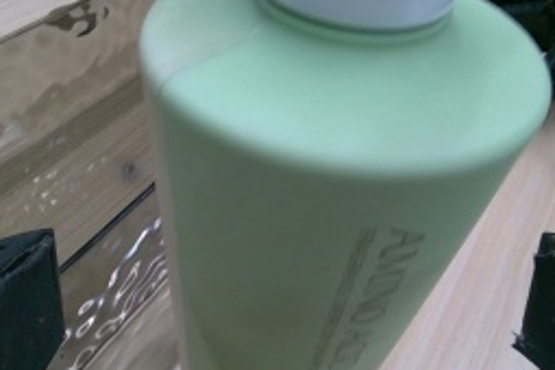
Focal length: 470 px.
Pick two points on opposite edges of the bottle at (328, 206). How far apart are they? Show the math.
True size: about 6.9 cm
Edges: (165, 228), (500, 183)
Size in the image = sqrt((500 - 165)^2 + (228 - 183)^2) = 338 px
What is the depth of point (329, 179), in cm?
7.3
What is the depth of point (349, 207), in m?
0.08
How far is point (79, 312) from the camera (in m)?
0.20
